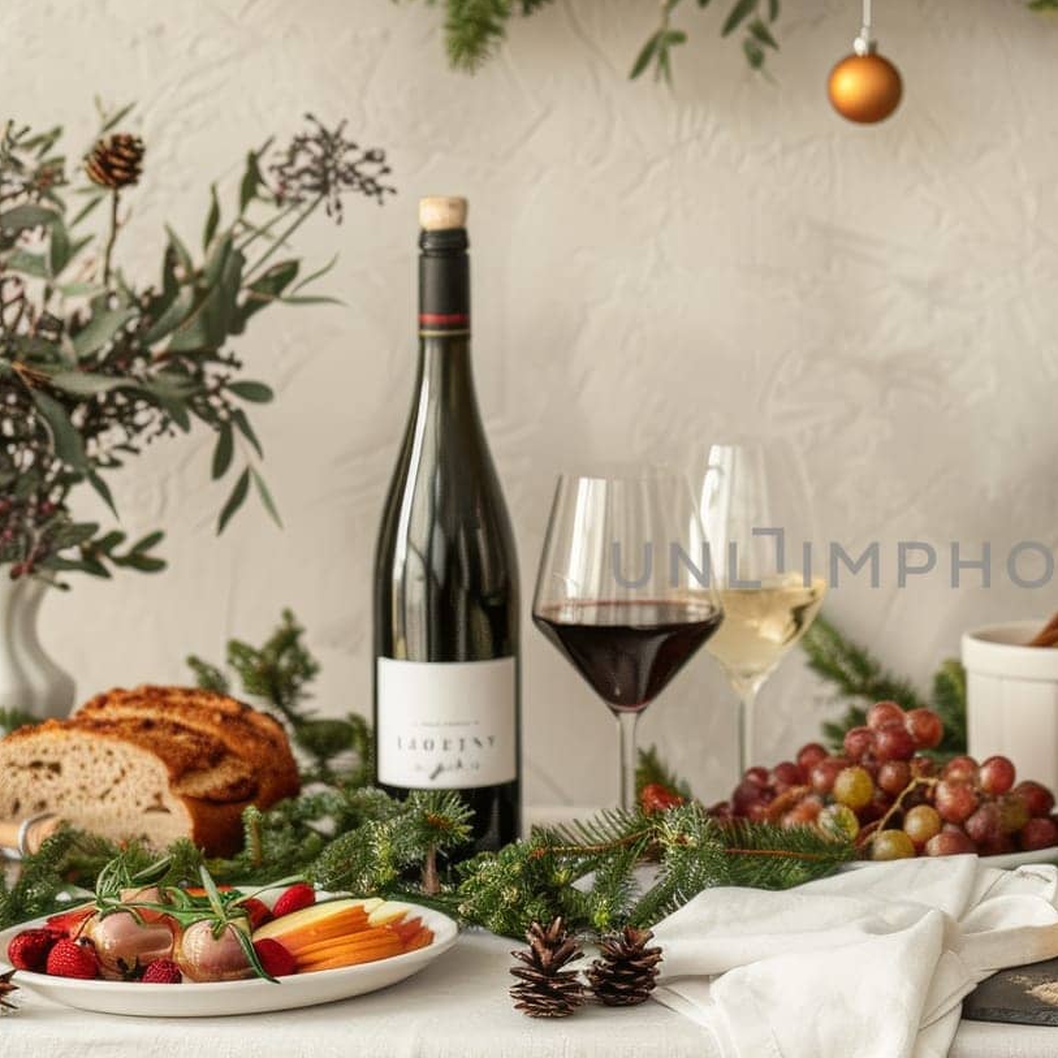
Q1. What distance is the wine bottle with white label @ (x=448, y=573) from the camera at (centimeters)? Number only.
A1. 152.9

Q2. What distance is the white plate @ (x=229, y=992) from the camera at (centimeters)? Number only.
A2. 124.5

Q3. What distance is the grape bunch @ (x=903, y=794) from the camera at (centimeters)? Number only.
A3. 151.8

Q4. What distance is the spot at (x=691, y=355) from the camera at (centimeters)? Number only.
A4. 195.1

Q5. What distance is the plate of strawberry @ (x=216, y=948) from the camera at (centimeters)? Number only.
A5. 126.9

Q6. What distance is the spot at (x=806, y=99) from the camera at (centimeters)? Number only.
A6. 192.8

